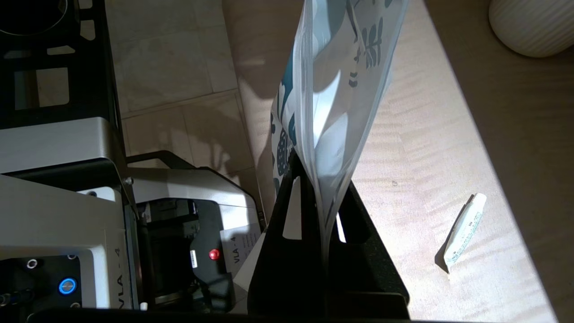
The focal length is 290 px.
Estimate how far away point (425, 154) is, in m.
0.26
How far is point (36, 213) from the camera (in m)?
0.19
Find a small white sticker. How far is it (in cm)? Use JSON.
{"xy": [192, 252], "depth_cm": 71.1}
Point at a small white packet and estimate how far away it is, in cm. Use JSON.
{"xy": [467, 222], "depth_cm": 24.0}
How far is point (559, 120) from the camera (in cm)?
28.2
